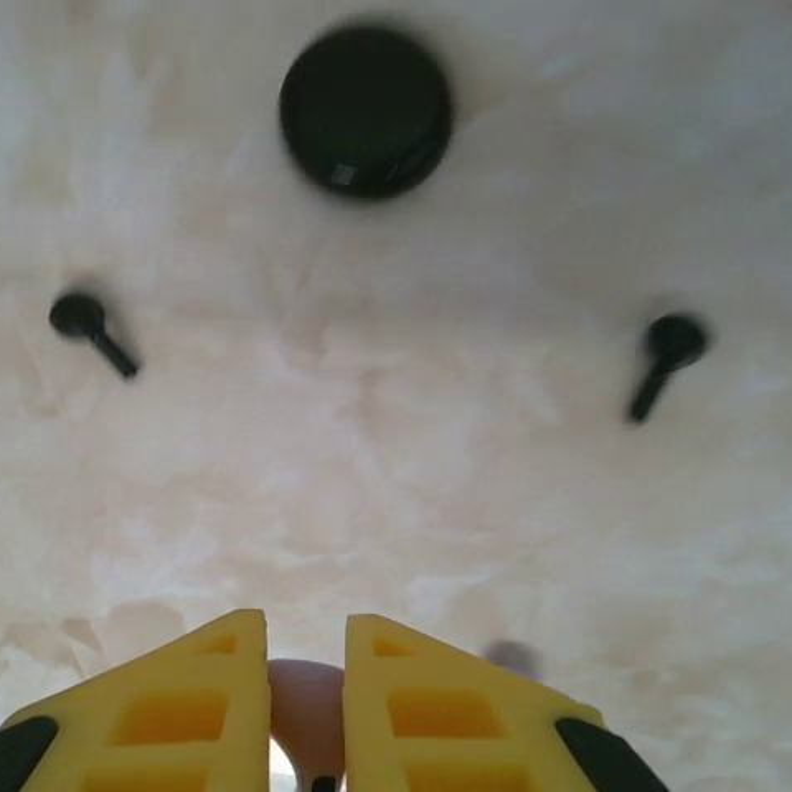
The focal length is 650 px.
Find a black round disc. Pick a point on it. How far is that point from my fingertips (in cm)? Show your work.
Where the fingertips would meet: at (309, 648), depth ≈ 9.3 cm
Black round disc: at (365, 99), depth ≈ 17.3 cm
Forward = object depth - fingertip depth = 17.3 - 9.3 = 8.0 cm
Right of the fingertips ≈ 1.5 cm
Down from the fingertips ≈ -11.6 cm
Total distance = √(forward² + right² + down²) = √(8.0² + 1.5² + (-11.6)²) = 14.2 cm
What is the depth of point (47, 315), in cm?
20.4
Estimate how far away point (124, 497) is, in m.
0.202
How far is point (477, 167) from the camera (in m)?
0.188
